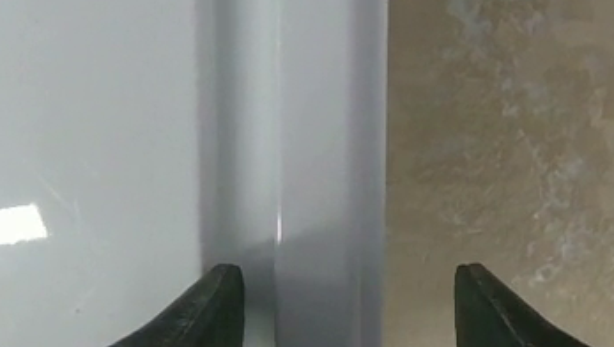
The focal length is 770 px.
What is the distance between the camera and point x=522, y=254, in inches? Close to 11.6 in.
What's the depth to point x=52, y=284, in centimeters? It's roughly 17.5 cm from the lens.
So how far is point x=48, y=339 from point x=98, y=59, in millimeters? Straight line: 63 mm.
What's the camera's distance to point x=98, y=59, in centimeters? The depth is 17.2 cm.
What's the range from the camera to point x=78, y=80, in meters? About 0.173 m from the camera.
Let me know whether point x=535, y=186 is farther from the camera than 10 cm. yep
